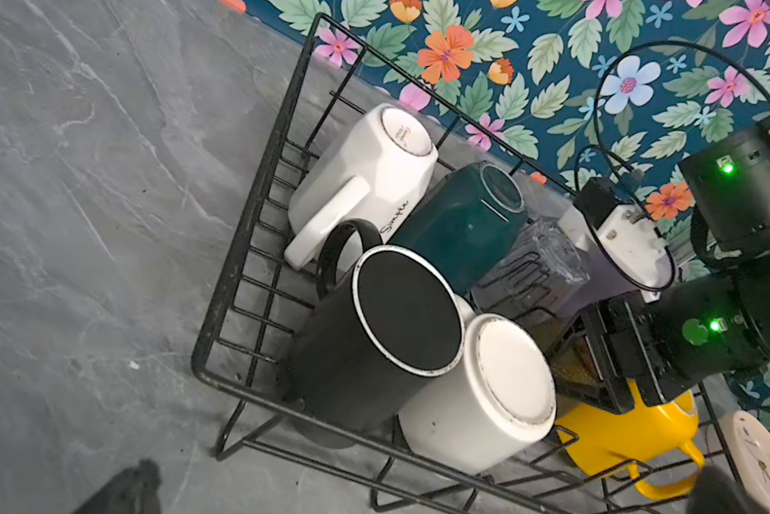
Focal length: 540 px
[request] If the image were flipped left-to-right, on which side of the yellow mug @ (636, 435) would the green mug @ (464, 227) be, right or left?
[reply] right
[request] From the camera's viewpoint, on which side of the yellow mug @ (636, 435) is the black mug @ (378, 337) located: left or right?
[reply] left
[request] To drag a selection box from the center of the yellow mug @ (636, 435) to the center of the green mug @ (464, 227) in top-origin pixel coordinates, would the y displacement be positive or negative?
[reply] negative
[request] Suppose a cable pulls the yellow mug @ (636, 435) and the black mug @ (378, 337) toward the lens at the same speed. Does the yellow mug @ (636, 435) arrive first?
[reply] no
